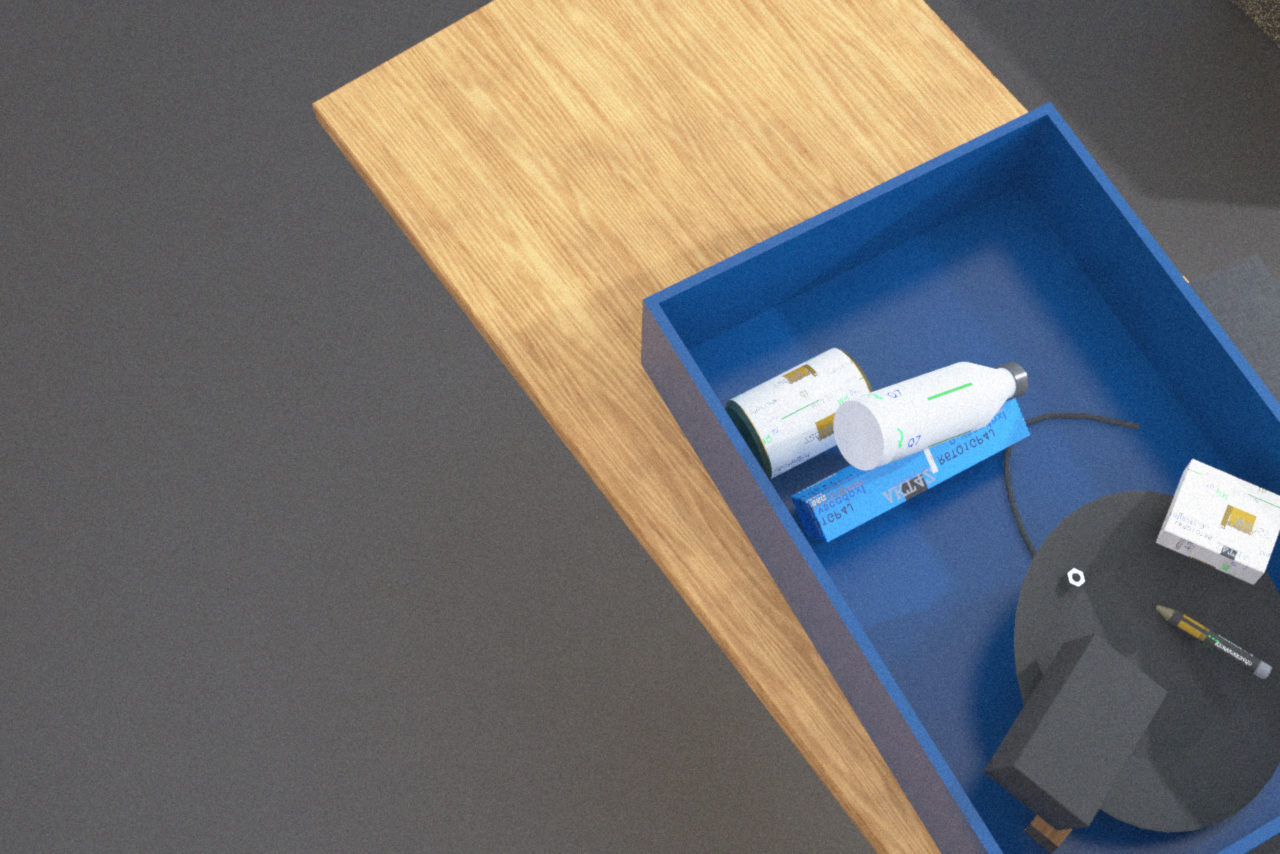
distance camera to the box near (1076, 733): 1.35 m
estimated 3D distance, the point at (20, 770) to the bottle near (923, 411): 1.38 m
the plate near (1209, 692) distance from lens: 1.49 m
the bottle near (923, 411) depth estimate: 1.44 m
